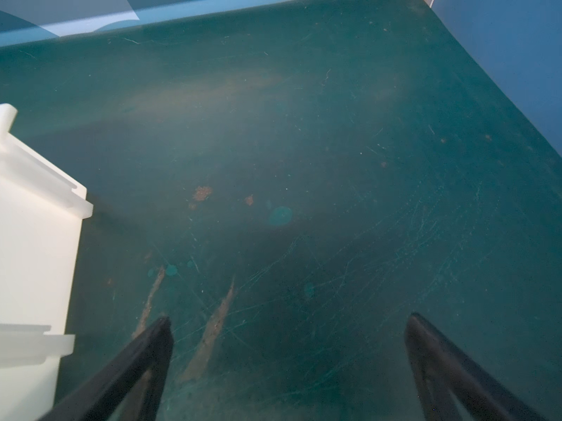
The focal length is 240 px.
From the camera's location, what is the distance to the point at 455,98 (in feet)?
0.771

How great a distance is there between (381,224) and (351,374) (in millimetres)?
95

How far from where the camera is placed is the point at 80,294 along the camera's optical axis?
0.169 metres

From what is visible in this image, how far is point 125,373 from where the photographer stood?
0.073 m

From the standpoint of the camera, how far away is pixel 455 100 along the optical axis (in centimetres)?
23.4

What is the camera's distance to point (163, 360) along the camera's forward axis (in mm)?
94

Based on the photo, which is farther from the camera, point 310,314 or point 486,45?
point 486,45

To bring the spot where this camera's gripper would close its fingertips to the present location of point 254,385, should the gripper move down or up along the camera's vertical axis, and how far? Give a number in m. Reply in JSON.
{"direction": "down", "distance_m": 0.050}

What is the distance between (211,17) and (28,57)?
244 mm

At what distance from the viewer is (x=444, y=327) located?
15.1cm

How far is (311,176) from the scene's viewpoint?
0.661 feet

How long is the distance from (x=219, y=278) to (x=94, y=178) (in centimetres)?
15.0

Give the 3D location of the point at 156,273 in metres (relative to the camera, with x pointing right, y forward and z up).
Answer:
(-0.089, 0.173, -0.042)

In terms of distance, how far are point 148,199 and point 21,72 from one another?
0.909ft

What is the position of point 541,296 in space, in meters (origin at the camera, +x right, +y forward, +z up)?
(0.169, 0.155, -0.052)

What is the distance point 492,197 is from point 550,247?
0.045m

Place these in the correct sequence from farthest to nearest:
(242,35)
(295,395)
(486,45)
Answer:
(242,35) → (486,45) → (295,395)

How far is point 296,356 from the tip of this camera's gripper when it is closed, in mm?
64

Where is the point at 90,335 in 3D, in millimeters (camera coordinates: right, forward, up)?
(-123, 158, -75)

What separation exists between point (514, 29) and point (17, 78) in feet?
1.826

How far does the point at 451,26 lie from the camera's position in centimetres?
28.1

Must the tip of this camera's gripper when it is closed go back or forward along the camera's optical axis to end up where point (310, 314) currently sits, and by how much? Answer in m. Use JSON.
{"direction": "forward", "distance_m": 0.060}

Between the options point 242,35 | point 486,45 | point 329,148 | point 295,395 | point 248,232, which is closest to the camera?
point 295,395

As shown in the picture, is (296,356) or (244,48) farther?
(244,48)

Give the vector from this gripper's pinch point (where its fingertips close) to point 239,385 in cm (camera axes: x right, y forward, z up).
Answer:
(-2.4, 4.7, -5.0)

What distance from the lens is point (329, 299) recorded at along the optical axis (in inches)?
6.32

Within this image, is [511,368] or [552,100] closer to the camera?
[511,368]
